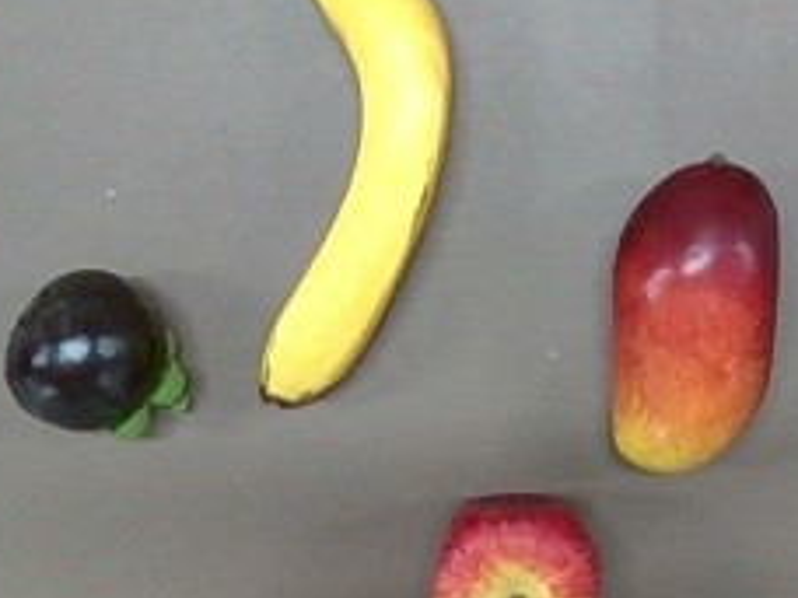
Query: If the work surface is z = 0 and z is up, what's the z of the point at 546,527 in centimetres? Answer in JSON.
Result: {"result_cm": 5.4}
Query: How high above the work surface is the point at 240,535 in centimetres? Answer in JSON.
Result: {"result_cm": 0.0}
